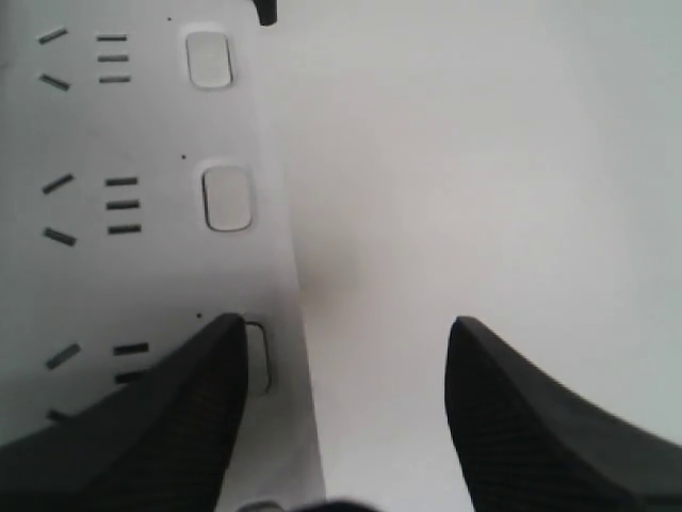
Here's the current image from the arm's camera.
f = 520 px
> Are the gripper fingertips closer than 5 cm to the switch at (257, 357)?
yes
